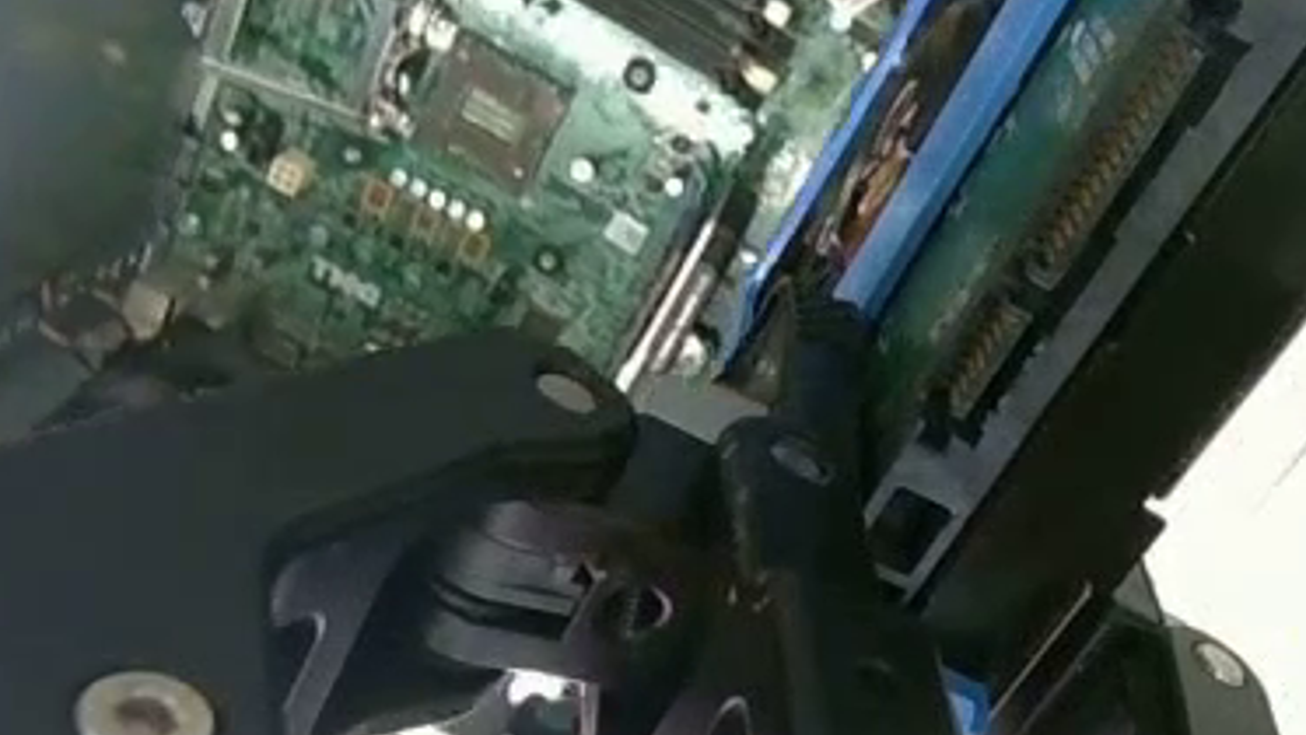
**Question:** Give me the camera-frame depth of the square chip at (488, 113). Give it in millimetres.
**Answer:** 466

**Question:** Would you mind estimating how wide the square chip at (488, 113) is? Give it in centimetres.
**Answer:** 4.4

